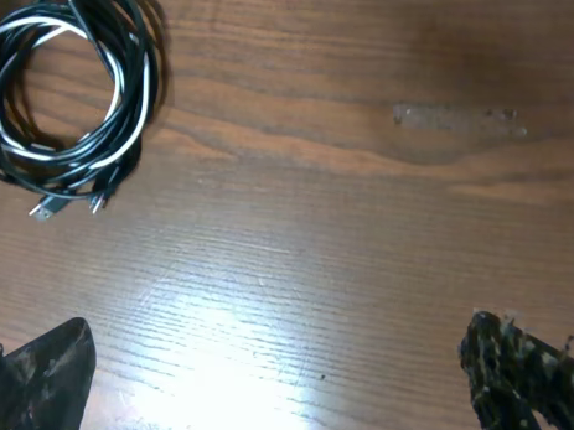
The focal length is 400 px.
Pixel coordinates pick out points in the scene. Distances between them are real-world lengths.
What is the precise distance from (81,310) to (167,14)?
222 mm

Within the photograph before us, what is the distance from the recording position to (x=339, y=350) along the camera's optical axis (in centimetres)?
27.3

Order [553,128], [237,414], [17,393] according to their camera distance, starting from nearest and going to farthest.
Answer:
1. [17,393]
2. [553,128]
3. [237,414]

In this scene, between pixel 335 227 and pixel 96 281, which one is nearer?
pixel 335 227

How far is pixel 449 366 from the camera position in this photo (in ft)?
0.872

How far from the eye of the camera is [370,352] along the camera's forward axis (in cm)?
27.1

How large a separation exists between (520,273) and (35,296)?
340 mm

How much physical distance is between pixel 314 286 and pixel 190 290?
3.43 inches

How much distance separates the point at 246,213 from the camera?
0.275 m

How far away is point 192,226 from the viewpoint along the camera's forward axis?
0.916 feet

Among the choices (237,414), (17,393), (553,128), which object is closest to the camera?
(17,393)

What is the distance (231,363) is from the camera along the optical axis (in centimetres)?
28.2

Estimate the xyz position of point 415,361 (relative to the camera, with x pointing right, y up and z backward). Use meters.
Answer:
(0.084, -0.096, -0.268)

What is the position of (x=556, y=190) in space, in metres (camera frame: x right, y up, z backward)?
(0.166, 0.015, -0.253)

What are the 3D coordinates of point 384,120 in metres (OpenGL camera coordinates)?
(0.063, 0.061, -0.262)

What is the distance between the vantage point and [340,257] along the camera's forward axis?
27.0 centimetres

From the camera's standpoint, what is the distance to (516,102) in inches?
9.96

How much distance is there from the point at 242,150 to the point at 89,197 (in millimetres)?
111

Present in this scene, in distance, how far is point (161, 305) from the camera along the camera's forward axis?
28.5cm

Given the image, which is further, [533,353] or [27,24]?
[27,24]

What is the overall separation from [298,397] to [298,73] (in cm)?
21.9

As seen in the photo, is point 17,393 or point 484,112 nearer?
point 17,393

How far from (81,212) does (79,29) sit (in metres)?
0.128
